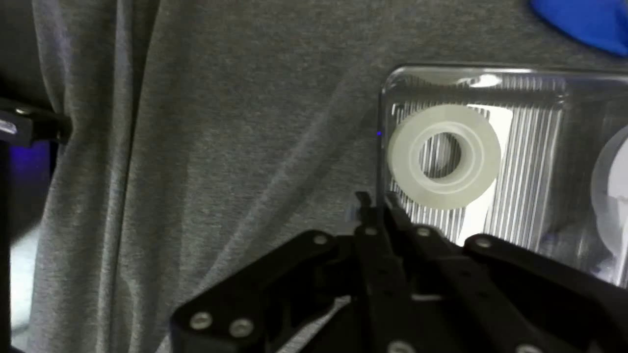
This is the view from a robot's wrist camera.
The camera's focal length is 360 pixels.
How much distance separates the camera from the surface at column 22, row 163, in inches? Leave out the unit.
10
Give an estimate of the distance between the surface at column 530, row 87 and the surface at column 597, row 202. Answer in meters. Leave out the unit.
0.08
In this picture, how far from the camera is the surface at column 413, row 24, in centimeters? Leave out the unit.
20
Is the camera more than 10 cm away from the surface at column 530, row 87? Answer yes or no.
yes
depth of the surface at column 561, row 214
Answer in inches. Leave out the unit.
8
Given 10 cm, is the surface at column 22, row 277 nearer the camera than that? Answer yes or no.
no
